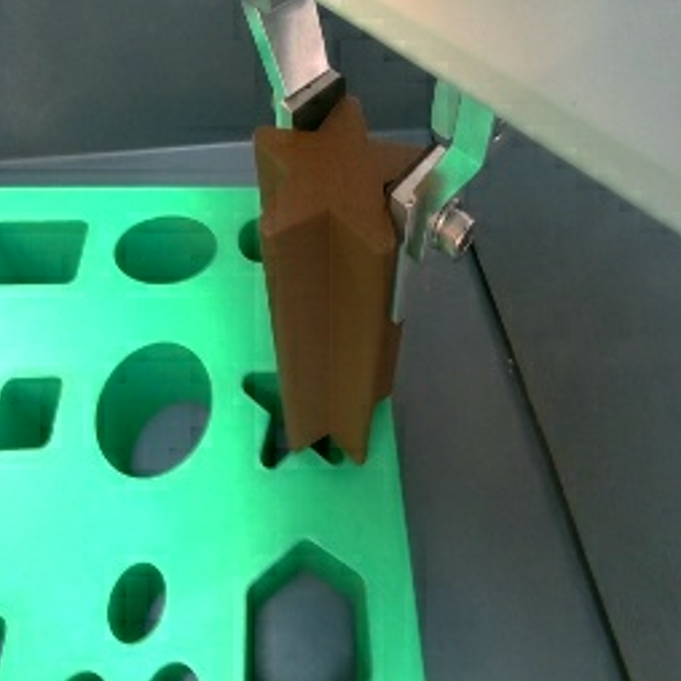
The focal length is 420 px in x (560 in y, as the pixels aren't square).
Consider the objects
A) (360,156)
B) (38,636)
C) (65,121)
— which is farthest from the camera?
(65,121)

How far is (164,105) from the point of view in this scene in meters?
0.312

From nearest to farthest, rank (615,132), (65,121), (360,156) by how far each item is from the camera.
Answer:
(615,132) < (360,156) < (65,121)

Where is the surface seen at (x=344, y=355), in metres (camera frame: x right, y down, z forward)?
(0.001, 0.004, 0.137)

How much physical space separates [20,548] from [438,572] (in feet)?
0.620

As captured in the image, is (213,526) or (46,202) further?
(46,202)

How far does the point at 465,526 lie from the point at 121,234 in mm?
226

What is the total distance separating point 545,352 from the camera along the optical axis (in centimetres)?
26.4

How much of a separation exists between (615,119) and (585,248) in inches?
8.60

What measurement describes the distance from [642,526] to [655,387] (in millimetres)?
54

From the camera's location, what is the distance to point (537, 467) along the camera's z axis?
251 millimetres

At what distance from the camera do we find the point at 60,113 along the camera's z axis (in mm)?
301

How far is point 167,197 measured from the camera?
0.242m

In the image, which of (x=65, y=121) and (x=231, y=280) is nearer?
(x=231, y=280)

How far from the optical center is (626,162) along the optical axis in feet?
0.219

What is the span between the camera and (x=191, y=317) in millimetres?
211

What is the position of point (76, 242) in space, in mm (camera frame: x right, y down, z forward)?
(-153, -43, 238)

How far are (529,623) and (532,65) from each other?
8.41 inches

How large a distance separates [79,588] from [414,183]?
0.163 metres

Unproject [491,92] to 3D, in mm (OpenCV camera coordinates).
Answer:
(27, -34, 75)

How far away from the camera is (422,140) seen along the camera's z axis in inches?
14.34

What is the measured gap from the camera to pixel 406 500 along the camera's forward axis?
234 millimetres

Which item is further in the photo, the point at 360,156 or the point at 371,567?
the point at 371,567
